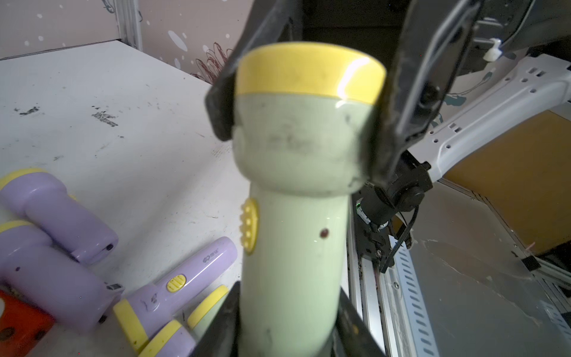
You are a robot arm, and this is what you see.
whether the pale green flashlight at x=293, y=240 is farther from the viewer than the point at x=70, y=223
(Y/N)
N
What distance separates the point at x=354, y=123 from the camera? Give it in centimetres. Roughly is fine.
5
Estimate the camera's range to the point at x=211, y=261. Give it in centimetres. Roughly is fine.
23
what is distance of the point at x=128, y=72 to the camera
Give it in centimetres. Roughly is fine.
48
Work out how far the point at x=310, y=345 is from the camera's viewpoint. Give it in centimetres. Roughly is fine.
6
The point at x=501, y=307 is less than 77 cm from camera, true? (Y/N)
Y
